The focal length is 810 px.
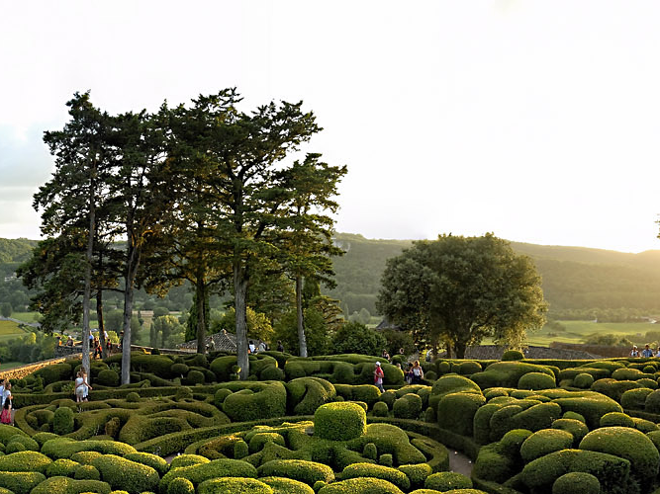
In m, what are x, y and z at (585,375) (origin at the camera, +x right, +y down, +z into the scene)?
(10.46, 5.34, 32.08)

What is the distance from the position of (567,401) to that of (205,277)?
2549cm

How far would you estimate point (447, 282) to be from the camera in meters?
52.8

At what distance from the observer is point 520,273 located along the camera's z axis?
180 feet

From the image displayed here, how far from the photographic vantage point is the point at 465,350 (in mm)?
57939

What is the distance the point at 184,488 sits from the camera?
20.2 meters

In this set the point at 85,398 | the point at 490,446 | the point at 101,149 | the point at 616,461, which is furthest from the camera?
the point at 101,149

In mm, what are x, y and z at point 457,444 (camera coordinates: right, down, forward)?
(4305, 6616, 26945)

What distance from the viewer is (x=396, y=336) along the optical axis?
5246 cm

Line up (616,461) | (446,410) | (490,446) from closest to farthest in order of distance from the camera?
(616,461) < (490,446) < (446,410)

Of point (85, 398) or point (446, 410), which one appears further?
point (85, 398)

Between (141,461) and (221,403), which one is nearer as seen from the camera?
(141,461)

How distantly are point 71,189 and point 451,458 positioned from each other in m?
22.0

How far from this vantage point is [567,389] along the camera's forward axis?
30834 mm

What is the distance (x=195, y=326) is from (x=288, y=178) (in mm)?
21436

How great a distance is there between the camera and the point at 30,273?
42104mm

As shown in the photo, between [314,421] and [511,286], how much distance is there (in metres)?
30.6

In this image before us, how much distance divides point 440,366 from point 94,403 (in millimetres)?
14547

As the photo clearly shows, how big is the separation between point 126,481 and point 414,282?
34.2 m

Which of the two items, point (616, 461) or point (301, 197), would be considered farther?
point (301, 197)

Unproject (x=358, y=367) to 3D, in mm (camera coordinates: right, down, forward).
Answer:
(1434, 5401, 37084)

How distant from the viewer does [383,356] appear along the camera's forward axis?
152ft

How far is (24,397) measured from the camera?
35529mm
